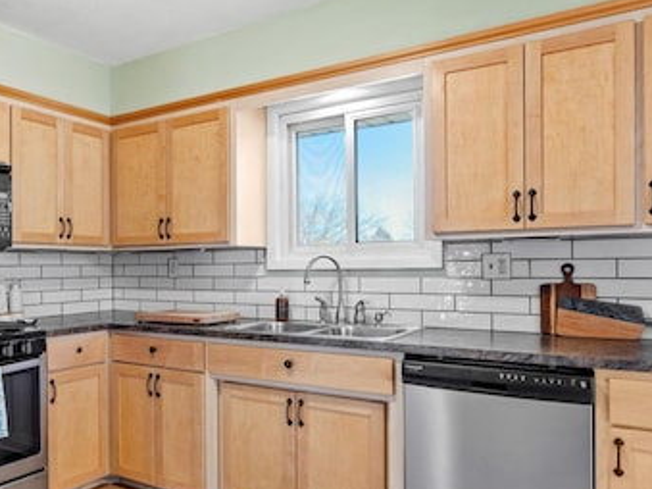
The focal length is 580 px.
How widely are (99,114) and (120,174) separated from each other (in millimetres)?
414

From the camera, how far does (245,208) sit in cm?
322

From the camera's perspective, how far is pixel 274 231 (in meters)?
3.39

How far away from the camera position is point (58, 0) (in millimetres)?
2826

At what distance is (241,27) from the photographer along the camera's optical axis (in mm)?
3295

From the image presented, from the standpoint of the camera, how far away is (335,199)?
3362 millimetres

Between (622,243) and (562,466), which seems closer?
(562,466)

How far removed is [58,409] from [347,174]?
1.99 metres

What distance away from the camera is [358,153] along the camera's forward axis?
3.30 metres

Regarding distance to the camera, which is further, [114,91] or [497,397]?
[114,91]

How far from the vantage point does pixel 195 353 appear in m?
2.84

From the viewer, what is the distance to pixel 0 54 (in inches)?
118

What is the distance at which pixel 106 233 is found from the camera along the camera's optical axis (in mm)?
3504

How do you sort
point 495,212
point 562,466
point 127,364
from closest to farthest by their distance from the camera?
point 562,466 → point 495,212 → point 127,364

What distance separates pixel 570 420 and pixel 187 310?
2206 millimetres

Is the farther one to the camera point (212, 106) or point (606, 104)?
point (212, 106)

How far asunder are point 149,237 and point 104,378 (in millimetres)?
864

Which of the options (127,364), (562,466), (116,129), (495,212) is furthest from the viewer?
(116,129)

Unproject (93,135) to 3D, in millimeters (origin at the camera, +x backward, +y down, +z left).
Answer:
(-3480, -683, 1465)

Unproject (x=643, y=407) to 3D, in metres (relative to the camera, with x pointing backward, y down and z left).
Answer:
(-2.02, 0.52, -0.98)

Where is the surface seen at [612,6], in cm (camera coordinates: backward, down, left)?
(-240, -87, -103)

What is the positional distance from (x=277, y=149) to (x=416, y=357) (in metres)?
1.61

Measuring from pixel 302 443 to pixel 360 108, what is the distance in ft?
5.81
